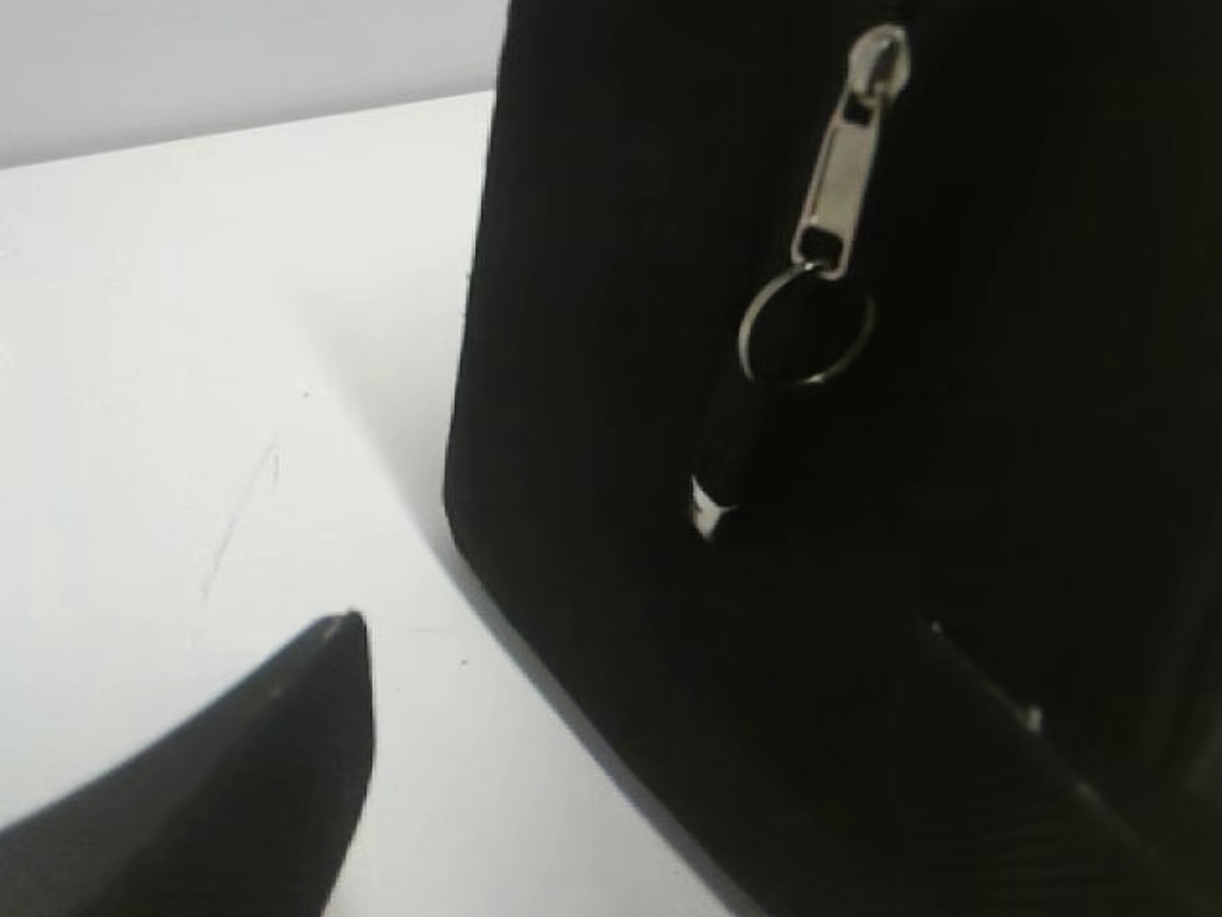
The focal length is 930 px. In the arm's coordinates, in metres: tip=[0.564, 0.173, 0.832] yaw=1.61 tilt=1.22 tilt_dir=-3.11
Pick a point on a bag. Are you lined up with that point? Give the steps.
Bag: at (927, 686)
Going straight down, the gripper lands: below the picture
Offset right in the picture ~ 0.032 m
Offset up in the picture ~ -0.008 m (as if seen from straight overhead; perspective puts the point's pixel above the landing spot)
Picture right, in the arm's axes = (cos(yaw), sin(yaw)) = (cos(1.61), sin(1.61)) = (-0.039, 0.999)
Picture up, in the arm's axes = (-sin(yaw), cos(yaw)) = (-0.999, -0.039)
Move = offset right * picture right + offset up * picture up = 0.032 * (-0.039, 0.999) + (-0.008) * (-0.999, -0.039) = (0.007, 0.032) m
New position = tip + move = (0.564, 0.173) + (0.007, 0.032) = (0.571, 0.205) m
Distance to move = sqrt(0.007**2 + 0.032**2) = 0.033 m
Lined up (within 0.02 m)? 0.033 >= 0.02, so no
